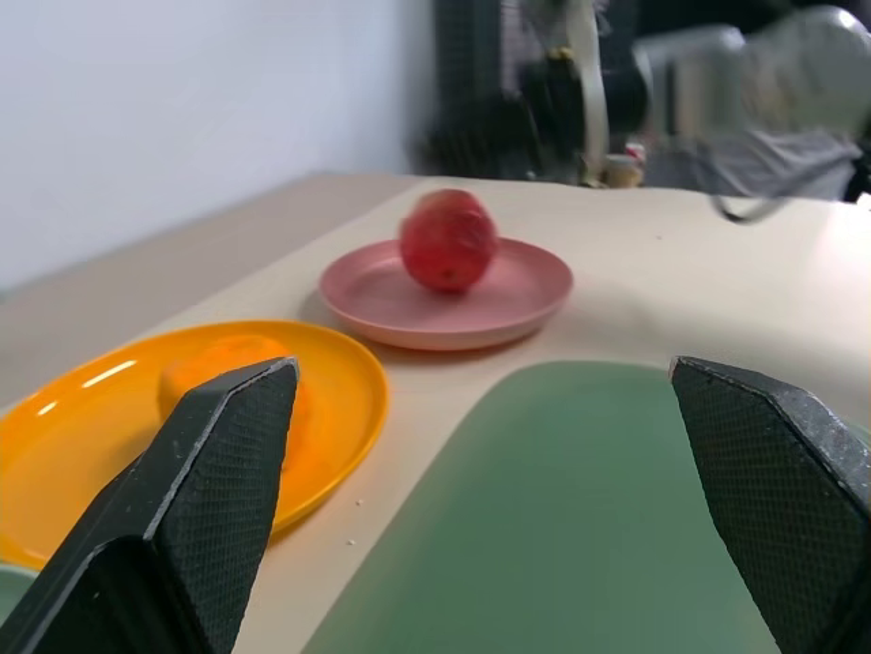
Input: How much is the width of the red apple, in millimetres? No need to be exact. Digits only.
Output: 68
